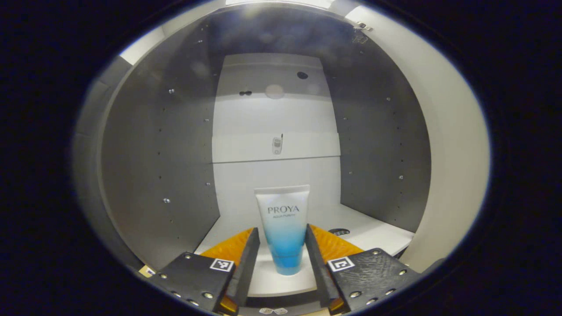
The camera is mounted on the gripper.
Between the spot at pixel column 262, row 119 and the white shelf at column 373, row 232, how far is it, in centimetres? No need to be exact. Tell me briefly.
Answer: roughly 43 centimeters
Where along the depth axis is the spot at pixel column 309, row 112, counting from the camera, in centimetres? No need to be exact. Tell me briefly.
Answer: 42 centimeters or so.
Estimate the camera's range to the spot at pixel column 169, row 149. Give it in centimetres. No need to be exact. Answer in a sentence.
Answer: The depth is 16 centimeters.
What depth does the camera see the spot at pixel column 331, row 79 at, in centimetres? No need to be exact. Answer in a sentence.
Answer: I'd say 39 centimeters.
